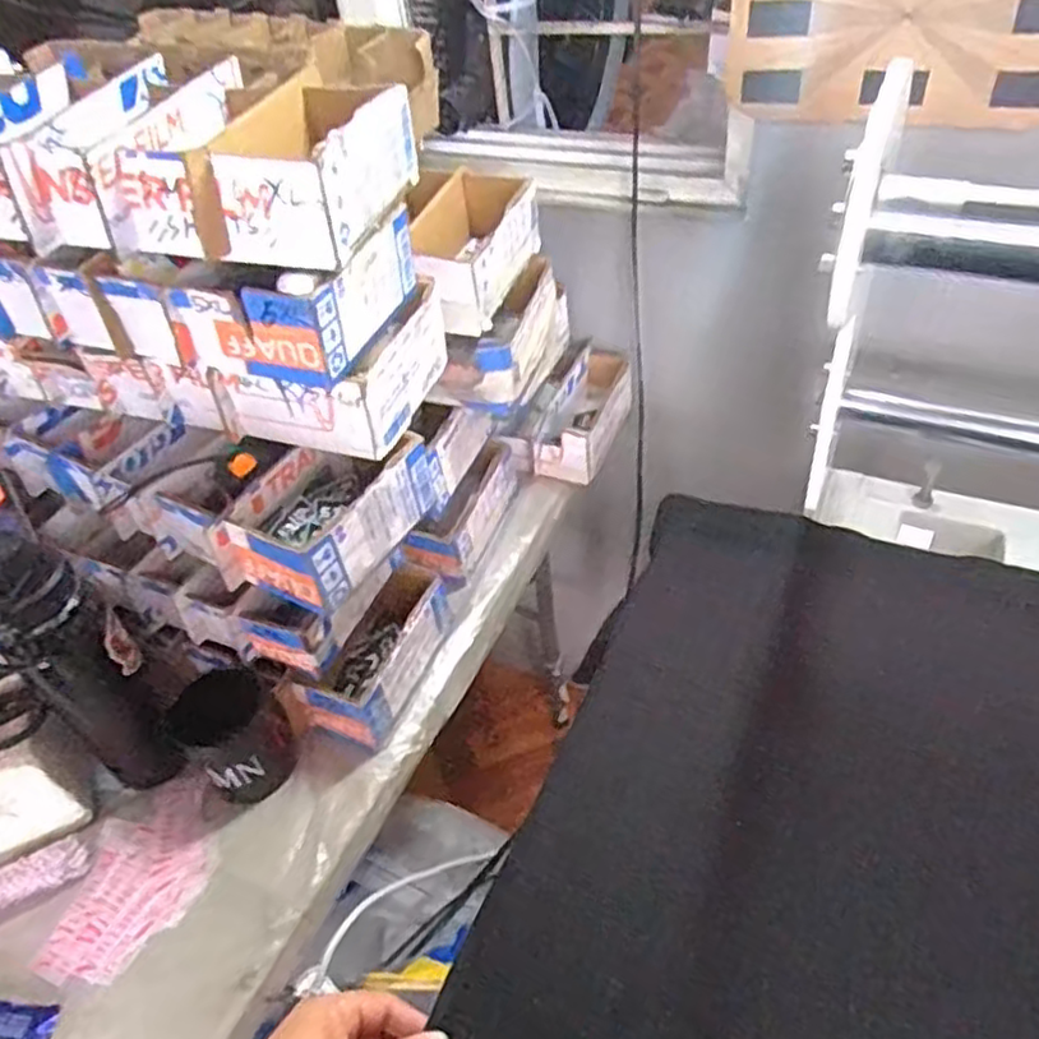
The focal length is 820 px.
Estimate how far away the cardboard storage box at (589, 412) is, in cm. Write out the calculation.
Endpoints: (626, 358), (549, 479)
True size ≈ 17.6 cm
Size in the image = √((626 − 549)² + (479 − 358)²) = 143 px
Distance = focal length × true size ÷ size in the image = 820 × 17.6 ÷ 143 = 100.9 cm
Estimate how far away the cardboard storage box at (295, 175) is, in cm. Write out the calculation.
Endpoints: (208, 175), (418, 175)
True size ≈ 15.7 cm
Size in the image = 418 − 208 = 210 px
Distance = focal length × true size ÷ size in the image = 820 × 15.7 ÷ 210 = 61.3 cm
